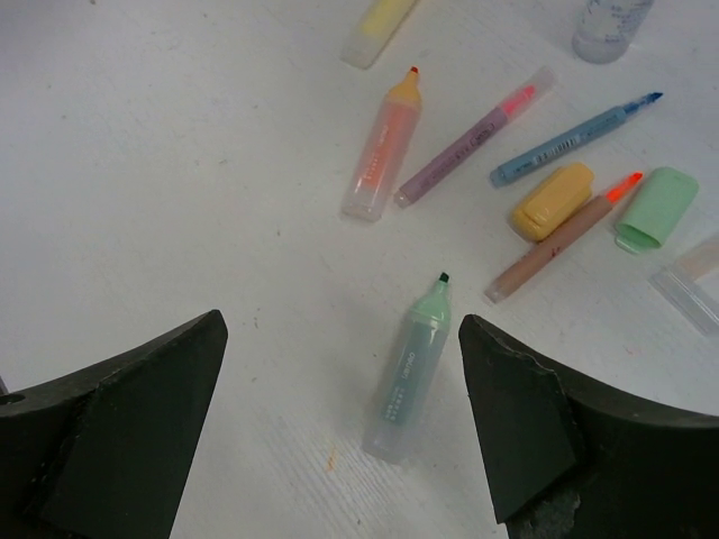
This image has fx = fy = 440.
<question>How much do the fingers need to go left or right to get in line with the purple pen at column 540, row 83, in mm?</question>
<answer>116 mm right or so.</answer>
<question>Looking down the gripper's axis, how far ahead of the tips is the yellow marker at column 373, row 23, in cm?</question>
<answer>That'd be 22.5 cm.</answer>
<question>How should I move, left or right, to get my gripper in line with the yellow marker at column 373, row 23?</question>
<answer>Going by the photo, right.</answer>
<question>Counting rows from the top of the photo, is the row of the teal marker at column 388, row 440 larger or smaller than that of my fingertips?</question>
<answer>The row number is larger for the teal marker at column 388, row 440.</answer>
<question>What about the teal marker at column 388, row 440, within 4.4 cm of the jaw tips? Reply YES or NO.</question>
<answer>NO</answer>
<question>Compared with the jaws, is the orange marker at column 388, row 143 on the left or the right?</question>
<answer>My answer: right.</answer>
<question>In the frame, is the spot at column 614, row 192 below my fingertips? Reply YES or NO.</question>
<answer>NO.</answer>
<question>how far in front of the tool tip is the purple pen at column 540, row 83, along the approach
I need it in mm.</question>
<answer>179 mm.</answer>
